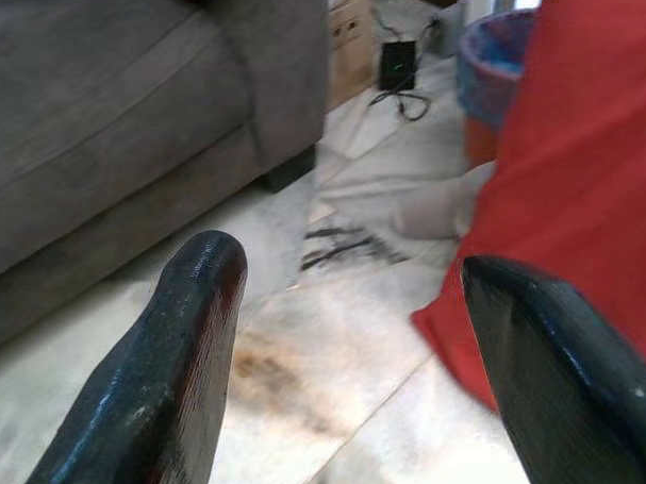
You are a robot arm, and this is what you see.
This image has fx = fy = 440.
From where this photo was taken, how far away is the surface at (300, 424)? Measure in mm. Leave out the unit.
633

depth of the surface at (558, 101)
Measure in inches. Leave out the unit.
16.7

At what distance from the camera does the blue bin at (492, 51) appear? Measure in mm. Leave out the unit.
793

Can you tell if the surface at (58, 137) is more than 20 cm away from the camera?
Yes

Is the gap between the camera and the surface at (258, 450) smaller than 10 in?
No

